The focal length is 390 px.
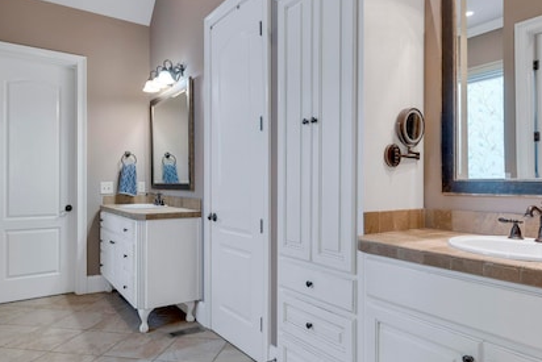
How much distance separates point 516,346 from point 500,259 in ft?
0.76

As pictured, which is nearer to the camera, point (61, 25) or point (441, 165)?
point (441, 165)

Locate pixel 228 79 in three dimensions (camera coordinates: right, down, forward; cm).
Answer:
(-29, -68, 269)

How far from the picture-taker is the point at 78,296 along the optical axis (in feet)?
12.2

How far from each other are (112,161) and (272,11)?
97.6 inches

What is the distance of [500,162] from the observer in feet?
5.26

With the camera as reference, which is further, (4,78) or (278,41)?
(4,78)

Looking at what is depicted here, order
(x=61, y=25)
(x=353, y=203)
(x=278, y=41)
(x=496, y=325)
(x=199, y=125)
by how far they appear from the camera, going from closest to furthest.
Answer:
(x=496, y=325) → (x=353, y=203) → (x=278, y=41) → (x=199, y=125) → (x=61, y=25)

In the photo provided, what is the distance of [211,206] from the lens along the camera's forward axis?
2845mm

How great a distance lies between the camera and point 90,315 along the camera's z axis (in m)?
3.20

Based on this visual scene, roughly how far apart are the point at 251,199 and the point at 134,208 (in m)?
1.45

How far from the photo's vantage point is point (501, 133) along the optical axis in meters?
1.62

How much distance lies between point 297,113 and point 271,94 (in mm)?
432

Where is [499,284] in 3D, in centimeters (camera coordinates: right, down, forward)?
(63, 29, 104)

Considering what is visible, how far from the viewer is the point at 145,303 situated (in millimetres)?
2785

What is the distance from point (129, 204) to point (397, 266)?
10.8 ft

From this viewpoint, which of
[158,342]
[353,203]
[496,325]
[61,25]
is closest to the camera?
[496,325]

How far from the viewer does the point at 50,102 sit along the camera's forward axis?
151 inches

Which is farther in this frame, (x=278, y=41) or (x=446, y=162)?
(x=278, y=41)

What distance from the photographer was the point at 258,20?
2366mm

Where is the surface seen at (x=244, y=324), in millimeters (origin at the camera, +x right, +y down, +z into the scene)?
(-171, 922, 2452)

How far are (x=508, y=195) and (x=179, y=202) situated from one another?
255 cm

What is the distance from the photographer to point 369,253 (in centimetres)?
146
